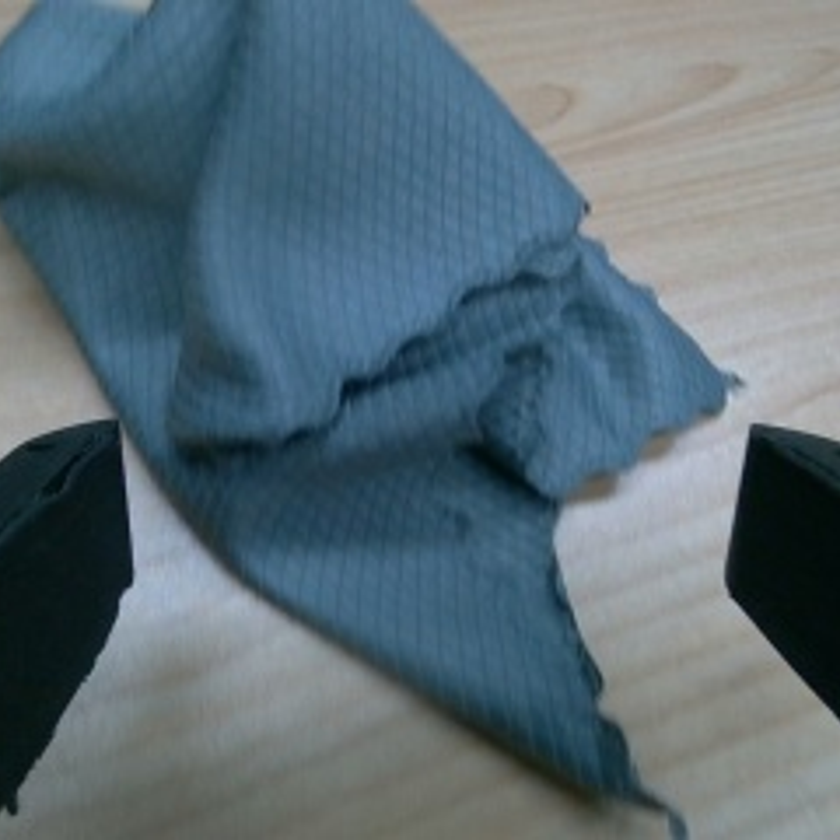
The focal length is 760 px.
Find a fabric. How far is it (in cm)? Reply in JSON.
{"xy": [379, 355], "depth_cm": 11.8}
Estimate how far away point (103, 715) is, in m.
0.11
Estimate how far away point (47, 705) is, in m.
0.07
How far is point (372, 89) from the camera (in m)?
0.11
